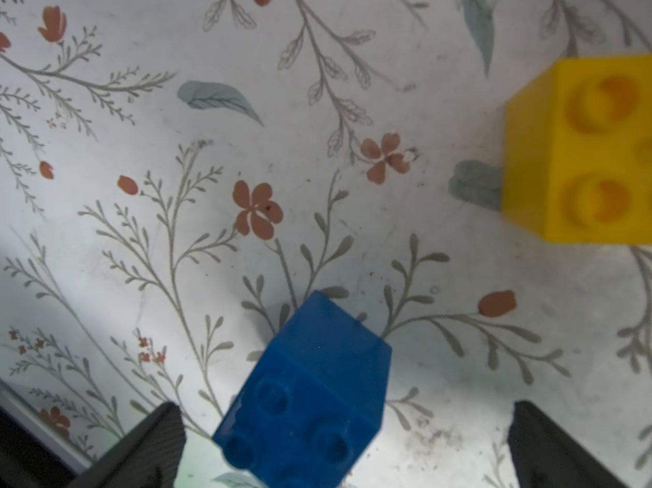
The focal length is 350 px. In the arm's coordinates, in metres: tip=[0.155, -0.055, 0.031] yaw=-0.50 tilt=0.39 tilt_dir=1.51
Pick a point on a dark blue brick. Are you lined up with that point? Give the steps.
Dark blue brick: pixel (309, 396)
Spot straight below the gripper: (342, 418)
Gap right in the picture: about -0.006 m
Gap up in the picture: about 0.014 m
Picture right, in the arm's axes = (cos(yaw), sin(yaw)) = (cos(-0.50), sin(-0.50)) = (0.878, -0.479)
Picture up, in the arm's axes = (-sin(yaw), cos(yaw)) = (0.479, 0.878)
Move = gap right * picture right + gap up * picture up = -0.006 * (0.878, -0.479) + 0.014 * (0.479, 0.878) = (0.001, 0.015) m
Target = tip + move = (0.155, -0.055) + (0.001, 0.015) = (0.156, -0.040) m
Distance to move = sqrt(0.001^2 + 0.015^2) = 0.015 m
Lined up (within 0.02 m)? 0.015 < 0.02, so yes
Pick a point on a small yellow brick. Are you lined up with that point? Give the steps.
Small yellow brick: pixel (632, 148)
Spot straight below the gripper: (342, 418)
Gap right in the picture: about 0.056 m
Gap up in the picture: about 0.066 m
Picture right, in the arm's axes = (cos(yaw), sin(yaw)) = (cos(-0.50), sin(-0.50)) = (0.878, -0.479)
Picture up, in the arm's axes = (-sin(yaw), cos(yaw)) = (0.479, 0.878)
Move = gap right * picture right + gap up * picture up = 0.056 * (0.878, -0.479) + 0.066 * (0.479, 0.878) = (0.081, 0.031) m
Target = tip + move = (0.155, -0.055) + (0.081, 0.031) = (0.236, -0.024) m
Distance to move = sqrt(0.081^2 + 0.031^2) = 0.087 m
Lined up (within 0.02 m)? 0.087 >= 0.02, so no
